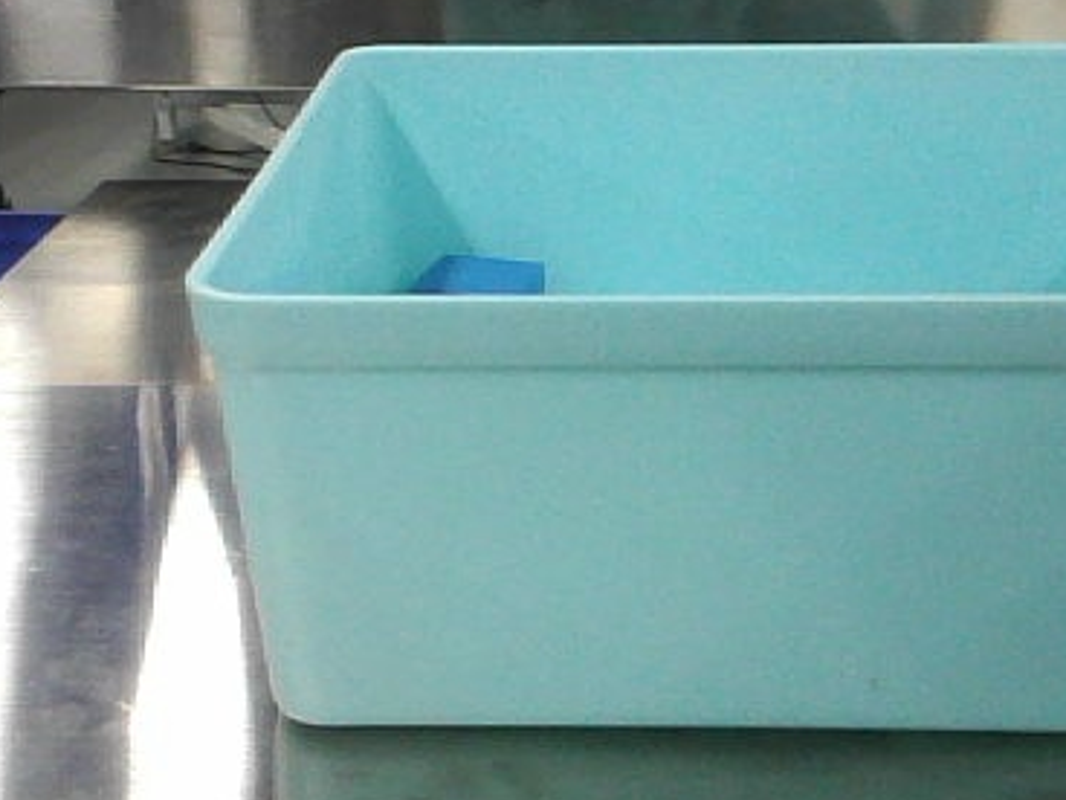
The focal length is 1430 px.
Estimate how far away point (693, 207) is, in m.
0.49
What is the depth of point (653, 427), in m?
0.27
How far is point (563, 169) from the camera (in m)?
0.48
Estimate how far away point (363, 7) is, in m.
0.65
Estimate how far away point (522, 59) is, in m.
0.47
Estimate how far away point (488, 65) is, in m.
0.48
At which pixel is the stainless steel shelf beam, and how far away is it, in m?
(1, 24), 0.663 m
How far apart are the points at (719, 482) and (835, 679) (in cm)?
5.2
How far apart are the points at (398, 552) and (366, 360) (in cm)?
4.2
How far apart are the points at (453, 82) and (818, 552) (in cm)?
25.3
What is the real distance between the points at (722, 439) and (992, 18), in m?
0.46
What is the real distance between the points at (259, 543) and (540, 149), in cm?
23.7
